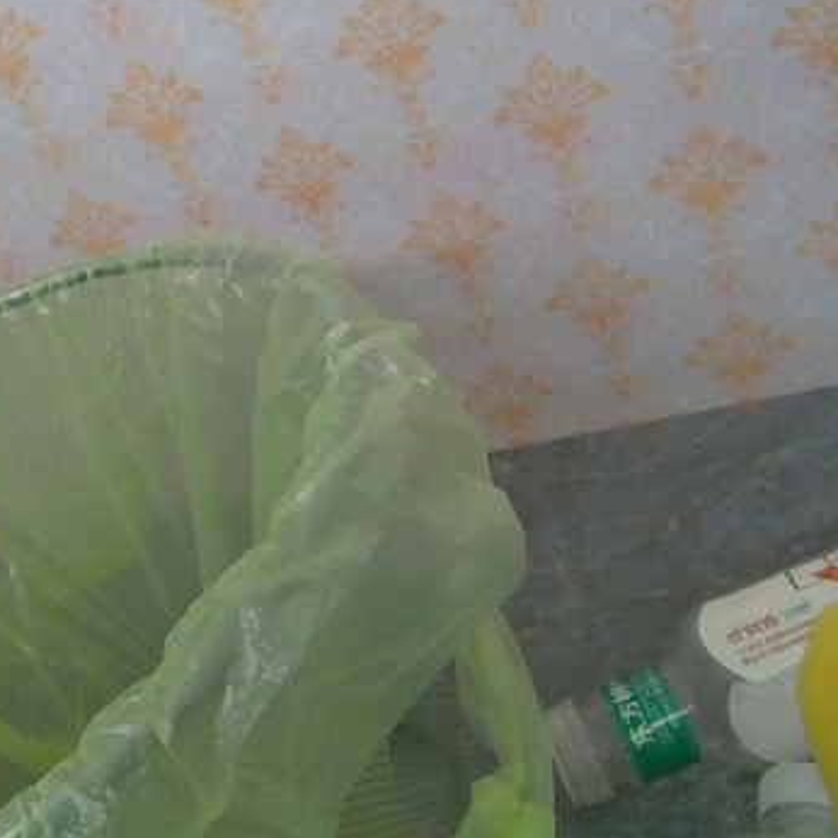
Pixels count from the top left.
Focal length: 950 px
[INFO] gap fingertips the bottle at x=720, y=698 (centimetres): 35.2
